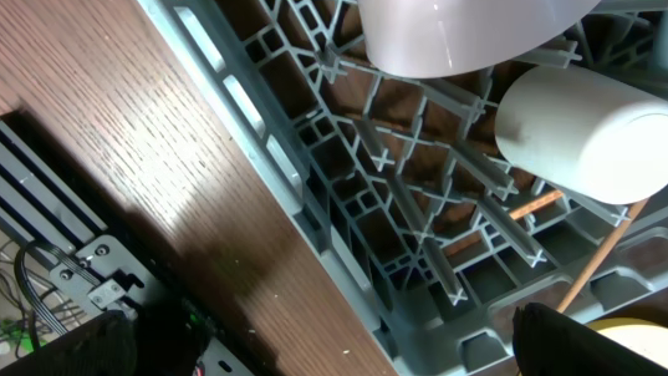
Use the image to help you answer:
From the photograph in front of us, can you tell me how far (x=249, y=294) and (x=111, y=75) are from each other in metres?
0.208

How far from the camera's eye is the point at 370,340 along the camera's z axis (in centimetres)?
38.6

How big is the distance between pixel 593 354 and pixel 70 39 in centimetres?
32.5

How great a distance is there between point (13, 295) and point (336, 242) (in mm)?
290

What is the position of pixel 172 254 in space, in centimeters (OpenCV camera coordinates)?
(-13.7, 5.6, 33.6)

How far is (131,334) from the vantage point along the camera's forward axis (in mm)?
96

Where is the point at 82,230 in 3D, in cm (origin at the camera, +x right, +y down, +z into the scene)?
(-19.1, 3.3, 29.8)

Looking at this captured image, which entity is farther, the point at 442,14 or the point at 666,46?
the point at 666,46

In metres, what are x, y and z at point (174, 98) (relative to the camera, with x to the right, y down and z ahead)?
(-0.115, -0.064, 0.287)

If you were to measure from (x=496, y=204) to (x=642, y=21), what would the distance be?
0.149 m

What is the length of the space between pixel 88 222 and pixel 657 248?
403mm

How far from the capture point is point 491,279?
0.322 meters

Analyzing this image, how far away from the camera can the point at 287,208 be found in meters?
0.215

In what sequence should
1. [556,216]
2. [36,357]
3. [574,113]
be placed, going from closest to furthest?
1. [36,357]
2. [574,113]
3. [556,216]

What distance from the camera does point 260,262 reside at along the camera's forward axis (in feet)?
1.130

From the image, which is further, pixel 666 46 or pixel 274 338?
pixel 274 338

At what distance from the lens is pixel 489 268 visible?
0.333 m

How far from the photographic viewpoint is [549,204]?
331 millimetres

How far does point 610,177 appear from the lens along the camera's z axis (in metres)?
0.213

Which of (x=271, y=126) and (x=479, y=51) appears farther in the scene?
(x=271, y=126)

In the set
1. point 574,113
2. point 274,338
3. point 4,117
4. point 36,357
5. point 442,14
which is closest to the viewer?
point 36,357

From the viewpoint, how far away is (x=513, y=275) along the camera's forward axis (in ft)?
1.027

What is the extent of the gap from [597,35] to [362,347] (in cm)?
31.8
